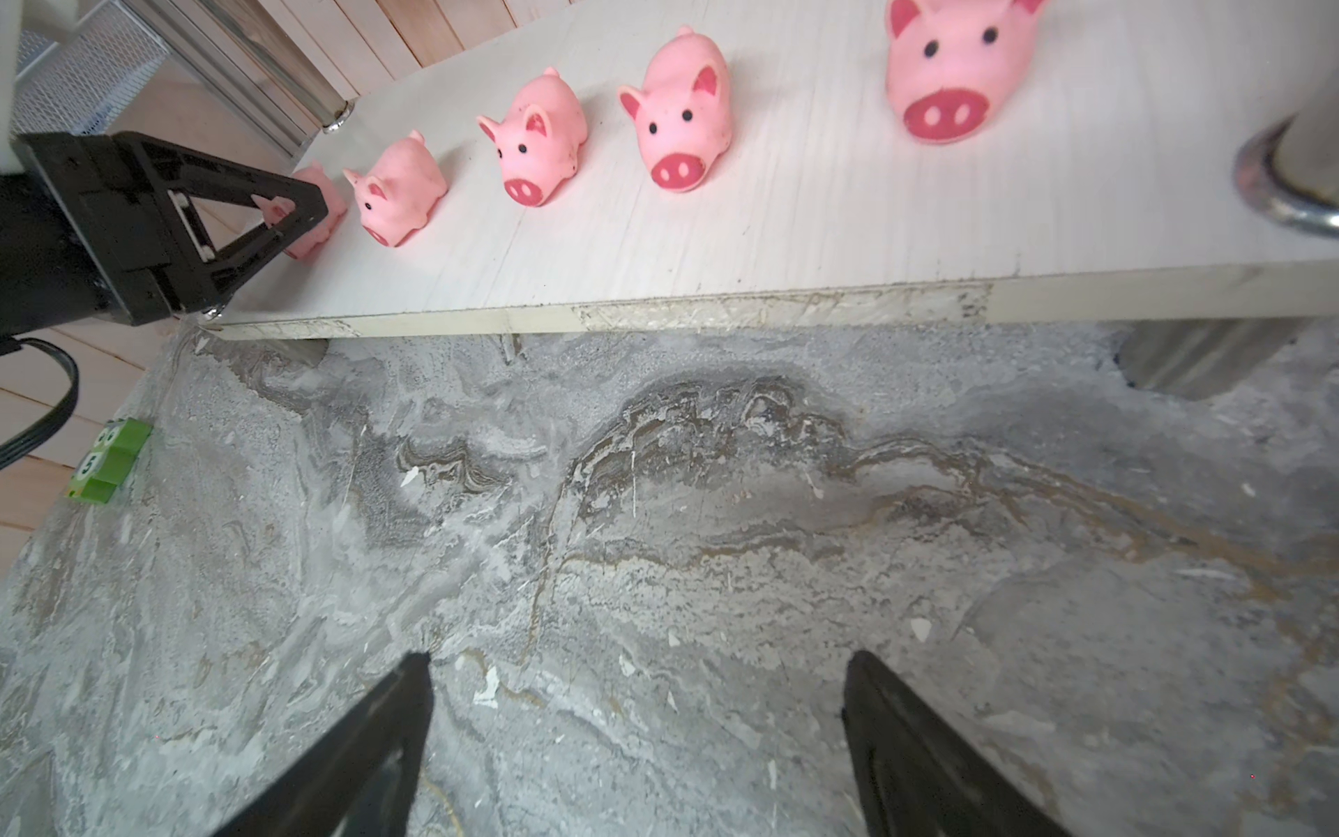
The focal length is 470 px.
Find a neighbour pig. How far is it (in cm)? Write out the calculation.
Location: (402, 187)
Opposite edges: (360, 213), (440, 169)
Size in pixels = sqrt((440 - 360)**2 + (213 - 169)**2) = 91 px
Real size ~ 4.2 cm
Distance from the camera = focal length * real size / size in pixels = 470 * 4.2 / 91 = 21.7 cm
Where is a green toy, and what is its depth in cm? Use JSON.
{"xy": [104, 469], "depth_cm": 41.3}
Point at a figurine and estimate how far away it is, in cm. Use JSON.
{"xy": [276, 207], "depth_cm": 24.5}
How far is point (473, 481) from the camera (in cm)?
23.8
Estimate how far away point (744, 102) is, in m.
0.169
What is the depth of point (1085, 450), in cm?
13.8
